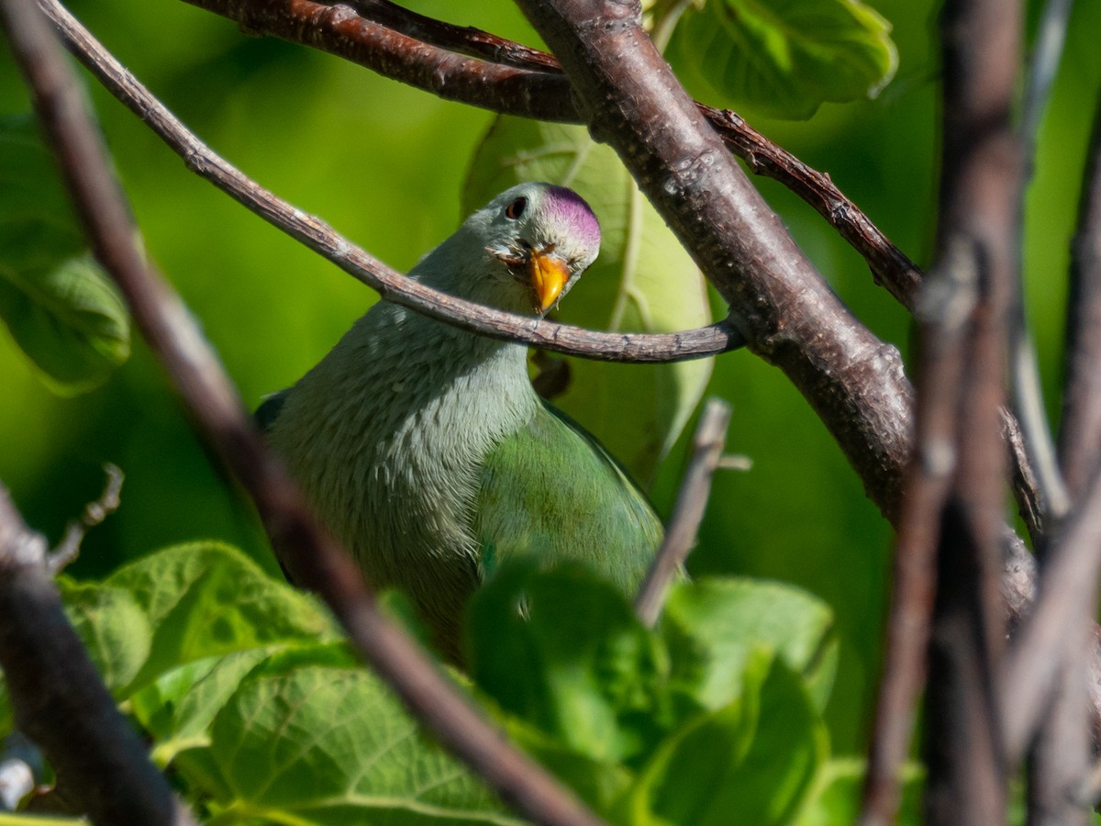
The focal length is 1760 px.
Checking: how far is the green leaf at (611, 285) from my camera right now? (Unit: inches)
19.0
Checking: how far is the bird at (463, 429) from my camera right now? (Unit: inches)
20.8
